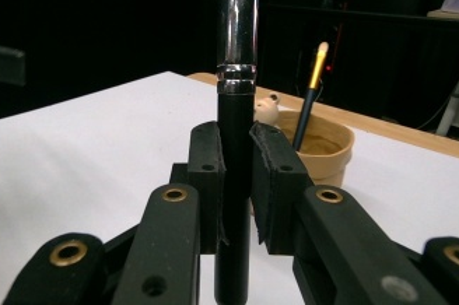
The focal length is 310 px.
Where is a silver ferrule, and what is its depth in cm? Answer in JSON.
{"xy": [235, 45], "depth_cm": 8.4}
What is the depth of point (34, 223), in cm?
25.8
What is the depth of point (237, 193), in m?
0.088
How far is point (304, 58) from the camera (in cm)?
180.2
